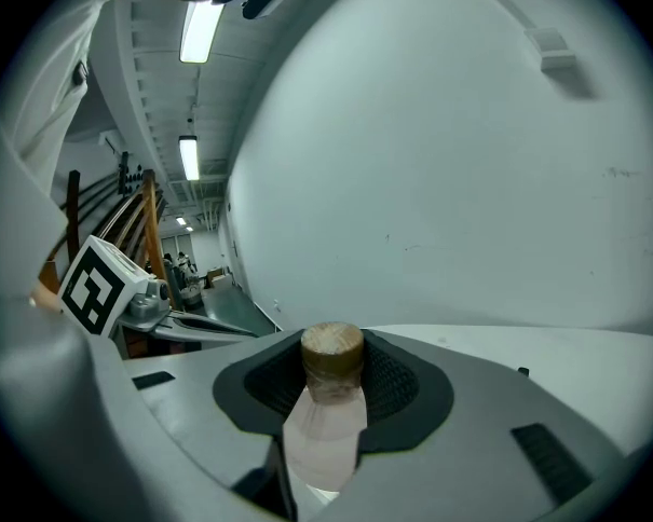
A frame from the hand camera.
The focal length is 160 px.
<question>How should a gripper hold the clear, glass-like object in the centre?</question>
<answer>Gently but securely, without squeezing hard</answer>
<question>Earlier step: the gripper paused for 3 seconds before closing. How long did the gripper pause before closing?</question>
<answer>3 seconds</answer>
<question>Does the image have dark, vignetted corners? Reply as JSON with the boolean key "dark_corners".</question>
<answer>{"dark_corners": true}</answer>
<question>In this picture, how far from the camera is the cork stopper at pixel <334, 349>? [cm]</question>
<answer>8.6</answer>
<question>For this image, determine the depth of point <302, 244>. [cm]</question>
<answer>89.2</answer>
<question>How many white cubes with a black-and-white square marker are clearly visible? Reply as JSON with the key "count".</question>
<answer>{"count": 1}</answer>
